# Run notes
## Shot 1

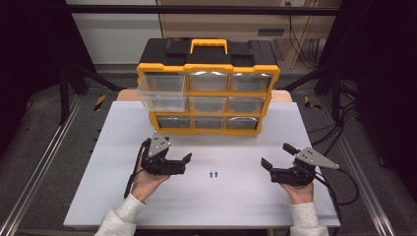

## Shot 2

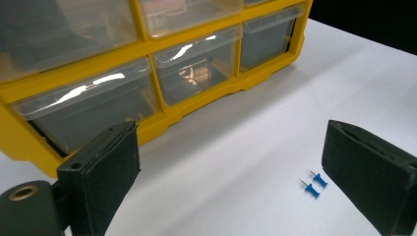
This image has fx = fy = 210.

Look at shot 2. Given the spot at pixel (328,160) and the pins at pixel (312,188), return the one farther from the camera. The pins at pixel (312,188).
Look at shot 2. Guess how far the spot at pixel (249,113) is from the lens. 0.298 m.
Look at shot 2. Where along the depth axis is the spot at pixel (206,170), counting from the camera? 0.239 m.
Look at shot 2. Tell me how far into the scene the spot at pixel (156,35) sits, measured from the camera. 0.202 m.
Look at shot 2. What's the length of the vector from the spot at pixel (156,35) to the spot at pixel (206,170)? 0.149 m.
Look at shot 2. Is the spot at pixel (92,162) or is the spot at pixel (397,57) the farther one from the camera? The spot at pixel (397,57).
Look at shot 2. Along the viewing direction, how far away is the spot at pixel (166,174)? 0.237 m.
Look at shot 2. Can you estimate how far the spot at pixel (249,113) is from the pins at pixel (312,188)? 0.123 m.
